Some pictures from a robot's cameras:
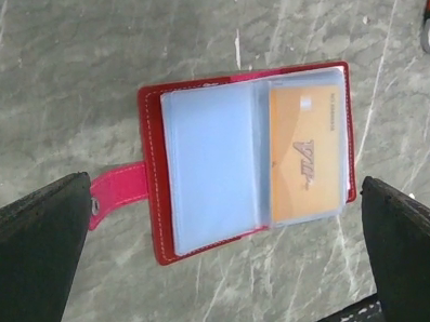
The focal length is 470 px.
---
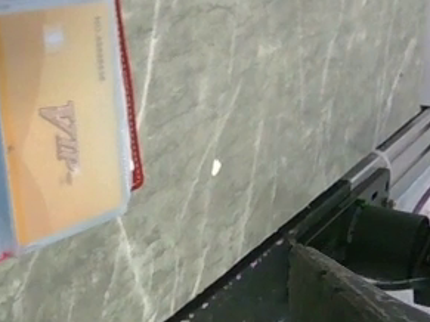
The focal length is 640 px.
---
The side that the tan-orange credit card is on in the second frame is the left.
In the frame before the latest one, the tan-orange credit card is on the right.
